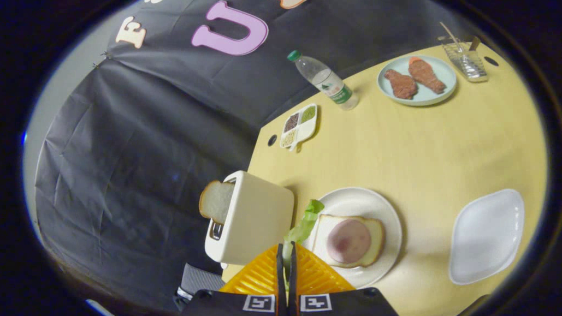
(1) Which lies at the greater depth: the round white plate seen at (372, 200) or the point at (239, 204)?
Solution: point at (239, 204)
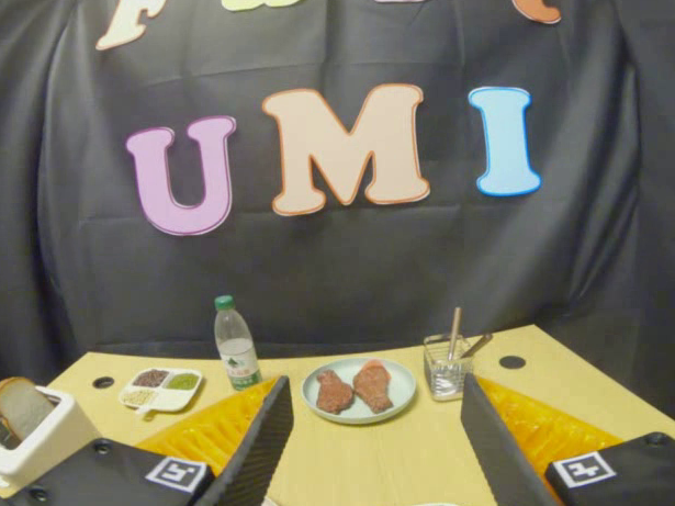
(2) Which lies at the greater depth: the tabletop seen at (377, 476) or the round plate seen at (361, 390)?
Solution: round plate
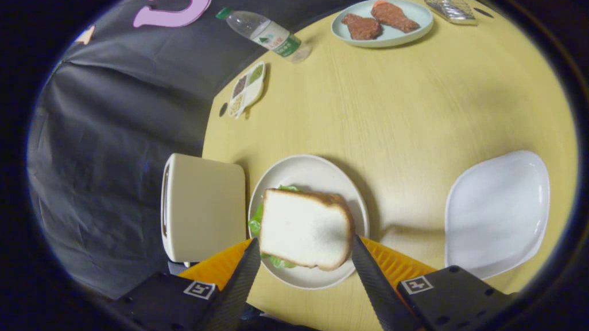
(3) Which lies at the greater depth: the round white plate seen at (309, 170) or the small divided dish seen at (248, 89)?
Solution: small divided dish
